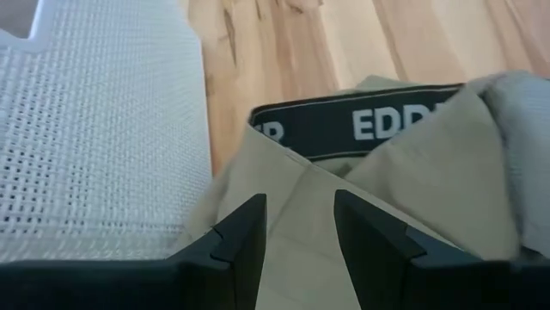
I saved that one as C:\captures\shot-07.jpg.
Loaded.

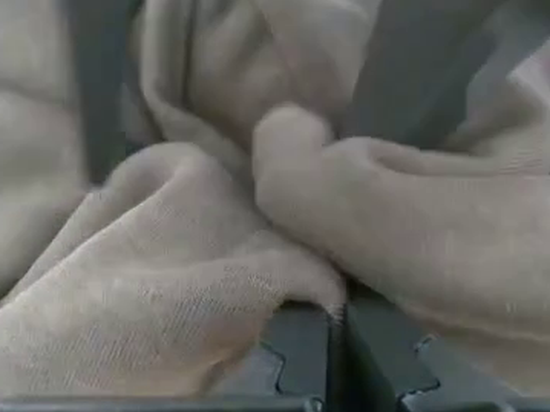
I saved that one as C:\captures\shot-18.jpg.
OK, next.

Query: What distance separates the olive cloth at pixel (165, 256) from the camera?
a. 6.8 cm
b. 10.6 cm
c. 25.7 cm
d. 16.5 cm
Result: b.
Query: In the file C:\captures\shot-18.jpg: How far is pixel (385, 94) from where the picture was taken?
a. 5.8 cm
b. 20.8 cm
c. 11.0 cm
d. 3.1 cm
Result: c.
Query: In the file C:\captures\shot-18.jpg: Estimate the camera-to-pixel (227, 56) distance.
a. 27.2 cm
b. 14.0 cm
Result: b.
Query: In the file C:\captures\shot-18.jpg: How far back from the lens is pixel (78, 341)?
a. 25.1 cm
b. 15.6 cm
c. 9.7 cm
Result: c.
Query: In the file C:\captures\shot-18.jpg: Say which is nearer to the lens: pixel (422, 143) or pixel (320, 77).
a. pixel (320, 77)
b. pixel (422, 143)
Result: b.
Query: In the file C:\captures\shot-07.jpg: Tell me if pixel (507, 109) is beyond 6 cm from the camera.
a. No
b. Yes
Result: b.
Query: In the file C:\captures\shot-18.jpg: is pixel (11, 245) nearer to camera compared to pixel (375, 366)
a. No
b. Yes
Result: a.
